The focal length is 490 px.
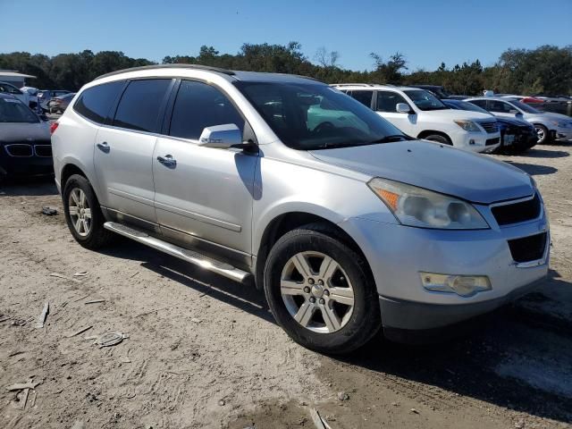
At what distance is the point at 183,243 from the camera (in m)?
4.05

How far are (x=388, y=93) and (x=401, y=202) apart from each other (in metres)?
9.31

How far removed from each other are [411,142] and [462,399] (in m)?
2.02

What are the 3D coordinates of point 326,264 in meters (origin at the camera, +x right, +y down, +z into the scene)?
(0.25, 0.31, 3.04)

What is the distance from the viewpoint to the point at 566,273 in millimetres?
4625

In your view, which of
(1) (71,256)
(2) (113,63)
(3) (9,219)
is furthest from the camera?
(2) (113,63)

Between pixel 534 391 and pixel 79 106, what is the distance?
494cm

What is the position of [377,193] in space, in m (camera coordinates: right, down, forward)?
(0.53, -0.12, 2.84)

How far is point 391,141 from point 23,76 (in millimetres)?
48069

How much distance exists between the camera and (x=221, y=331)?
3.54m

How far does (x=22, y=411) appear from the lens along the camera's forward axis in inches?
103

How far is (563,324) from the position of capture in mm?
3650

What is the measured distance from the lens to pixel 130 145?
14.2 ft

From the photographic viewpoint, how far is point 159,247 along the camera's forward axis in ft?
13.6

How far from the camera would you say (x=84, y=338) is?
11.1 feet

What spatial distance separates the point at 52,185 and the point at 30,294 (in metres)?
5.60

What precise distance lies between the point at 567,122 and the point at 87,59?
78.3 meters

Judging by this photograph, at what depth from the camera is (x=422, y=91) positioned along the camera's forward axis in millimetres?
12164

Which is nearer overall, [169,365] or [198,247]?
[169,365]

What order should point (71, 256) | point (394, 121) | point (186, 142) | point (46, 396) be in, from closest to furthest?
point (46, 396), point (186, 142), point (71, 256), point (394, 121)

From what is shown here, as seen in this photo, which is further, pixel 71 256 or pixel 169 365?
pixel 71 256

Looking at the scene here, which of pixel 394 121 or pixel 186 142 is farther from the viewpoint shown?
pixel 394 121

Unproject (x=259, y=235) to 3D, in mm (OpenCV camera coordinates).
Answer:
(-181, 144, 3381)
